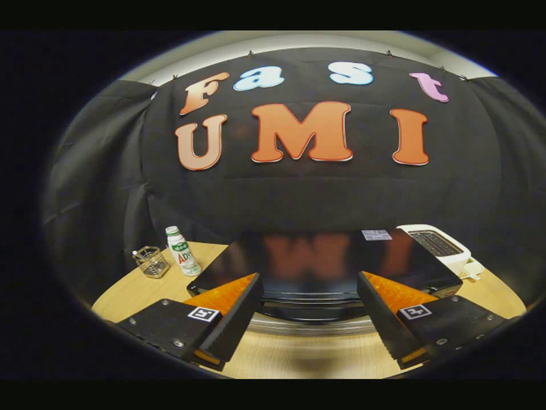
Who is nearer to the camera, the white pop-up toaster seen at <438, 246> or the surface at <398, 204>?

The white pop-up toaster seen at <438, 246> and the surface at <398, 204> differ in depth, and the closer of them is the white pop-up toaster seen at <438, 246>.

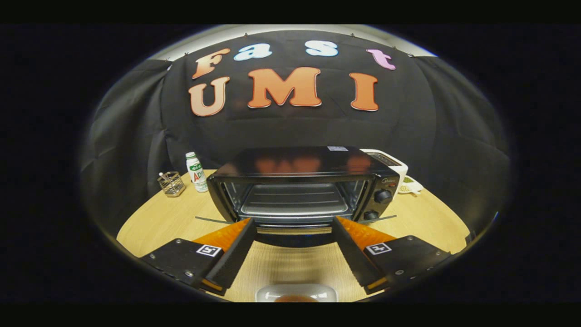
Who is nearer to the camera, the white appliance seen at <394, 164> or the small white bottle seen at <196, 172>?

The white appliance seen at <394, 164> and the small white bottle seen at <196, 172> differ in depth, and the closer of them is the white appliance.

